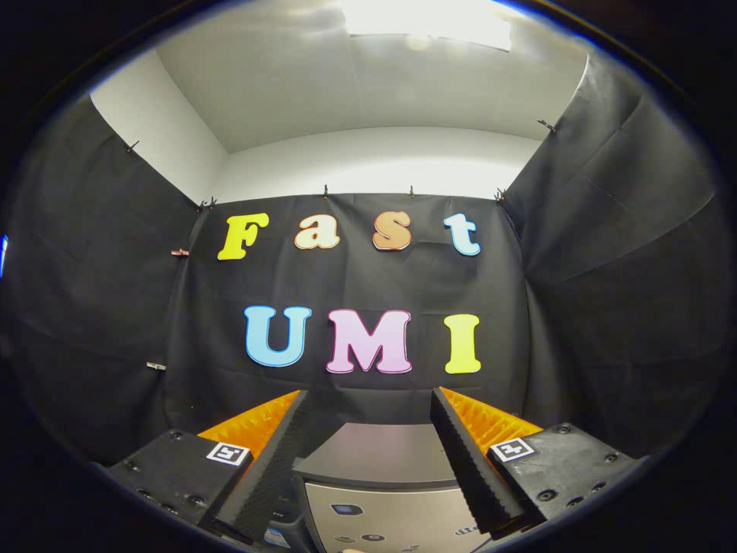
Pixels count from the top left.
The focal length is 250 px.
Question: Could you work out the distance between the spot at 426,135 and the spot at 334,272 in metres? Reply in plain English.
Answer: My estimate is 1.73 metres.

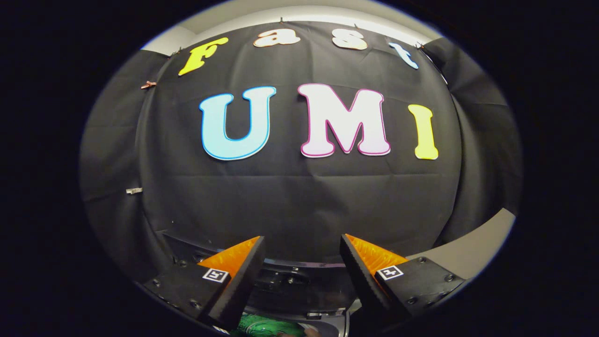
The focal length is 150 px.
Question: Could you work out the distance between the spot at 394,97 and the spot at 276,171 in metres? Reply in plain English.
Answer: My estimate is 0.62 metres.

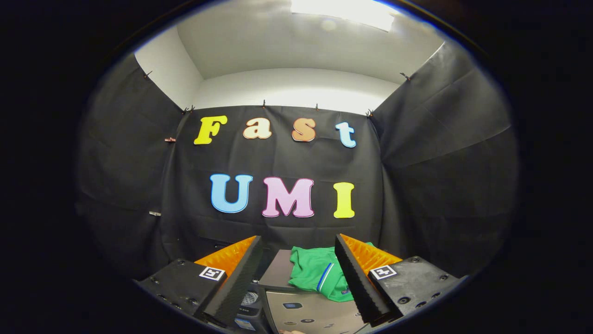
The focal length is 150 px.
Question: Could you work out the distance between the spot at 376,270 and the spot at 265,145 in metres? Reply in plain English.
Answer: My estimate is 1.15 metres.

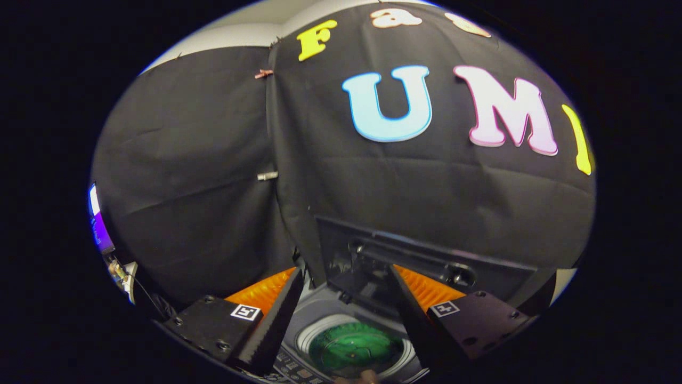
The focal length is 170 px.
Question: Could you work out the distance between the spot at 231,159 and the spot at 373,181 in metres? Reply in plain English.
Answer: My estimate is 0.66 metres.

